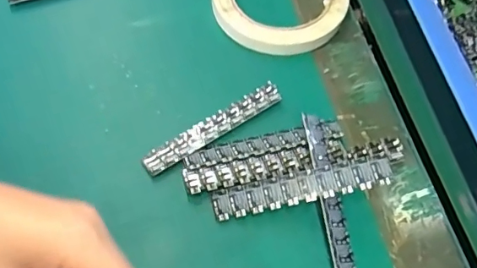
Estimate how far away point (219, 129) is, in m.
0.33
